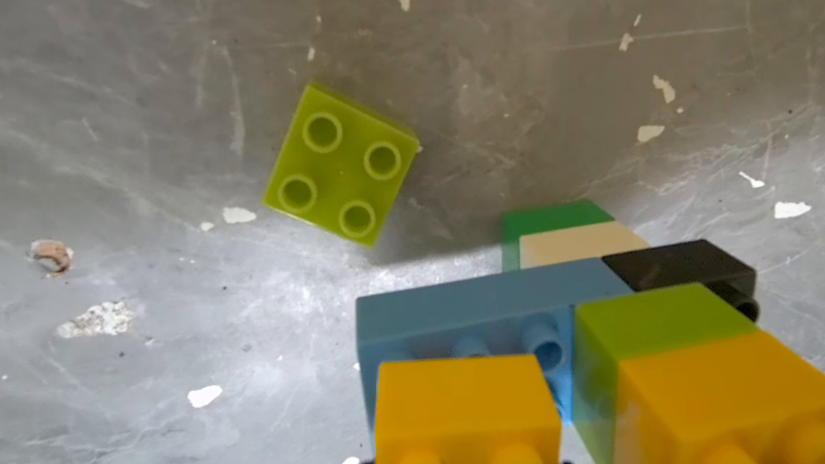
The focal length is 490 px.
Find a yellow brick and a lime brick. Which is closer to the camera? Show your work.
Yellow brick: at (463, 414), depth ~ 8.5 cm
Lime brick: at (347, 156), depth ~ 12.7 cm
Compare the depths: 8.5 < 12.7
Answer: yellow brick
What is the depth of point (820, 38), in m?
0.167
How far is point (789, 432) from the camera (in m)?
0.083
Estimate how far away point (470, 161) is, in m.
0.154
